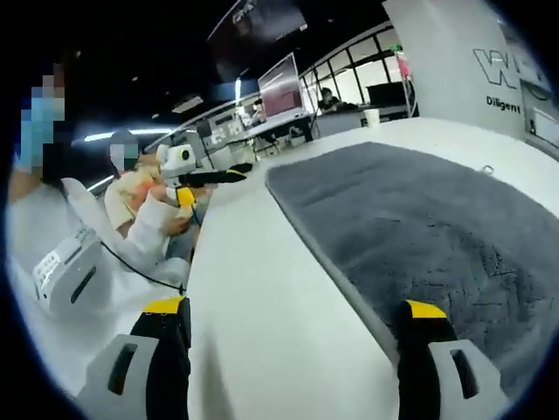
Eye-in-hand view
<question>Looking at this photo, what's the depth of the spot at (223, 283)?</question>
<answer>19.1cm</answer>
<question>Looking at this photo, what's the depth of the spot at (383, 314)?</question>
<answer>10.5cm</answer>
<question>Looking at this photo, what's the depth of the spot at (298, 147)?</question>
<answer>72.0cm</answer>
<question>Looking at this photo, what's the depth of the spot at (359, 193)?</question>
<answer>25.1cm</answer>
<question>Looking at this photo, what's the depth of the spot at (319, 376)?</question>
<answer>8.6cm</answer>
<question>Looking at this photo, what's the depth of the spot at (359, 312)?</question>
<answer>11.7cm</answer>
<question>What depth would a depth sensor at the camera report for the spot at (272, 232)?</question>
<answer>24.8cm</answer>
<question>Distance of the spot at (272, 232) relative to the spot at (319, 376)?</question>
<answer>18.7cm</answer>
